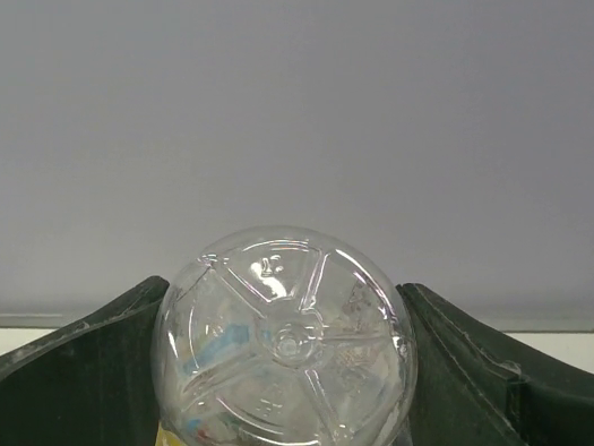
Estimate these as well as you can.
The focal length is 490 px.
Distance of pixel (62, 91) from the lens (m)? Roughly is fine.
About 0.57 metres.
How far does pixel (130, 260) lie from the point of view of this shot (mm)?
I'd say 782 millimetres.
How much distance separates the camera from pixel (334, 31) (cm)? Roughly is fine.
47 centimetres.
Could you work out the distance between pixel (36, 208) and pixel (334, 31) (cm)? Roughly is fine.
Approximately 53 centimetres.
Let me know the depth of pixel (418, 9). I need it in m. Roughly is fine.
It's roughly 0.44 metres from the lens.
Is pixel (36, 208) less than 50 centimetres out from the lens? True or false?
false
